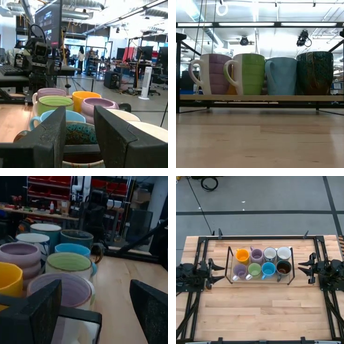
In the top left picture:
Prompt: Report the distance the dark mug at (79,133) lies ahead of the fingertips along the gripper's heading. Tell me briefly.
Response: Still 103 millimetres.

